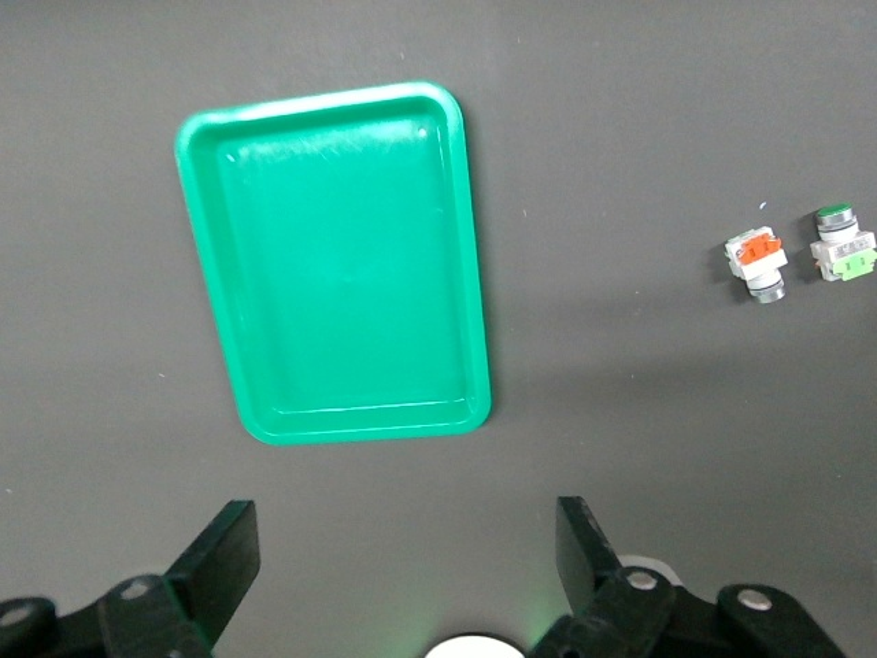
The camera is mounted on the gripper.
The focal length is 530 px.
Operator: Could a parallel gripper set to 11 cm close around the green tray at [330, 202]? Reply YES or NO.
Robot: NO.
